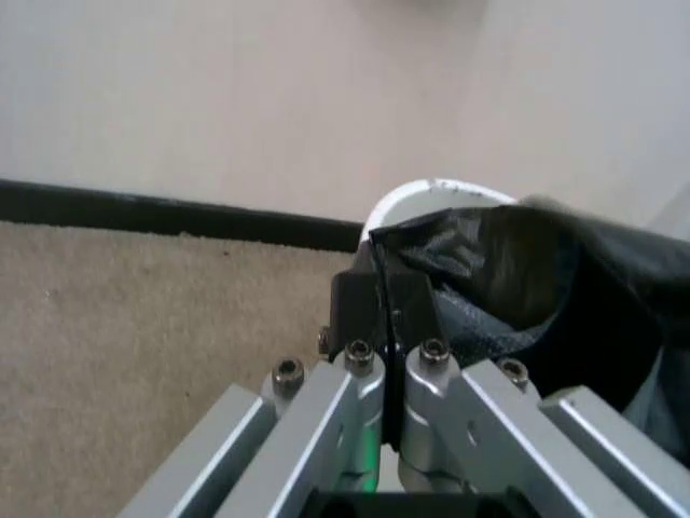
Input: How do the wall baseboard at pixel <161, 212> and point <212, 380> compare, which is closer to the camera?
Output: point <212, 380>
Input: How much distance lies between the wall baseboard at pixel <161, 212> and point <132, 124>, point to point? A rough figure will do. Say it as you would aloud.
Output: four inches
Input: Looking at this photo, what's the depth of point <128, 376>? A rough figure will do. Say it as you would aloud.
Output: seventeen inches
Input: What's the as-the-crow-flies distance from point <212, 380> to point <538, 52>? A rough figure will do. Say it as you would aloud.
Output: twenty-four inches
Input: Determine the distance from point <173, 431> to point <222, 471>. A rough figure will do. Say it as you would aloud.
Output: sixteen inches
